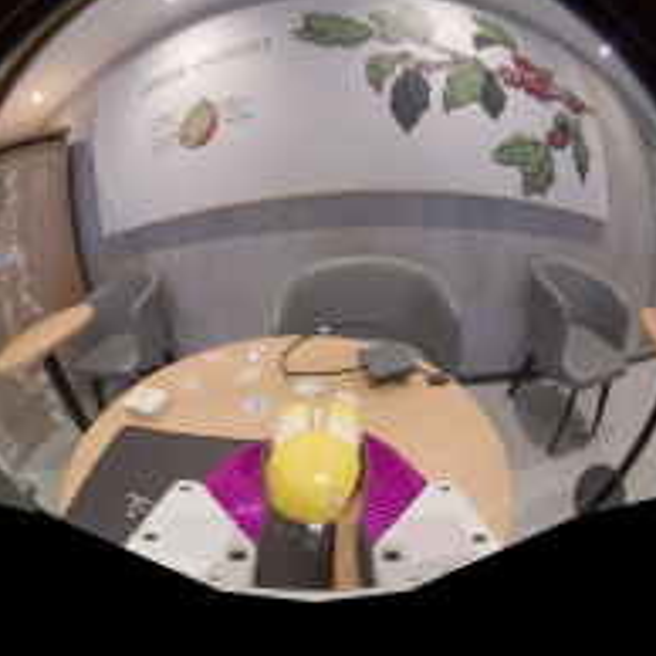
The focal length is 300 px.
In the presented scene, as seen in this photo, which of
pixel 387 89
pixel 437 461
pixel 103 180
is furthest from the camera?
pixel 103 180

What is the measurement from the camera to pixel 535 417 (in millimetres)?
1300

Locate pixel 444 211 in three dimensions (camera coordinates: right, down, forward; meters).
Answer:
(0.531, -0.527, 1.193)

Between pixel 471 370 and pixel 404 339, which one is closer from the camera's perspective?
pixel 404 339

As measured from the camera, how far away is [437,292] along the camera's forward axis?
0.979m

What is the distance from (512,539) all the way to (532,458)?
46.8cm

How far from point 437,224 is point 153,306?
4.625 feet

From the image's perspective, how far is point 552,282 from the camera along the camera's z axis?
1.152 metres

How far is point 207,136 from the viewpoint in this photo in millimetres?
1068

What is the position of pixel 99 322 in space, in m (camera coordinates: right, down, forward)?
(-1.358, -0.039, 1.377)

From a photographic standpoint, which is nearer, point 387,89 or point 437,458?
point 437,458

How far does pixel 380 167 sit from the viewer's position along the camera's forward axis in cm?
110.8

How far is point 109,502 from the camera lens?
209 mm

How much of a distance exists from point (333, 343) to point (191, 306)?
1.278 meters

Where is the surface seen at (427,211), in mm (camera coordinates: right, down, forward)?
(450, -523, 1203)

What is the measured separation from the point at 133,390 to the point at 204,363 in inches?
5.42

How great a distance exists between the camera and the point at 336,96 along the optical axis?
956mm

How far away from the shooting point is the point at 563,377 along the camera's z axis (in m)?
0.948

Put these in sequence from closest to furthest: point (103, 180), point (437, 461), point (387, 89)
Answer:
1. point (437, 461)
2. point (387, 89)
3. point (103, 180)

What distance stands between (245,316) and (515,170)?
156.3cm

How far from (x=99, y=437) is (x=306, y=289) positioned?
87.8 centimetres

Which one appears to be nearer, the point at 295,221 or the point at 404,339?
the point at 404,339

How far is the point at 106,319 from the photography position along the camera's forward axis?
55.70 inches
